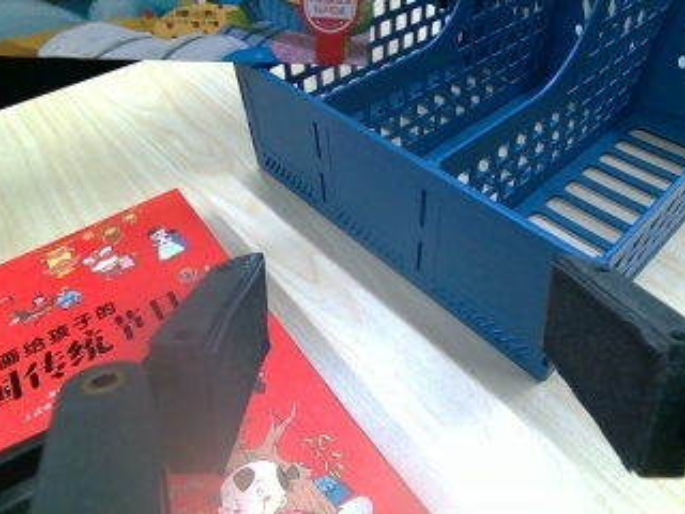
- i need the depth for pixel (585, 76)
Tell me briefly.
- Maybe 28 centimeters.
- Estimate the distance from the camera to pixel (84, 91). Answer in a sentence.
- That's 47 centimeters.
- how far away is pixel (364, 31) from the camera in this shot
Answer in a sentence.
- That's 28 centimeters.
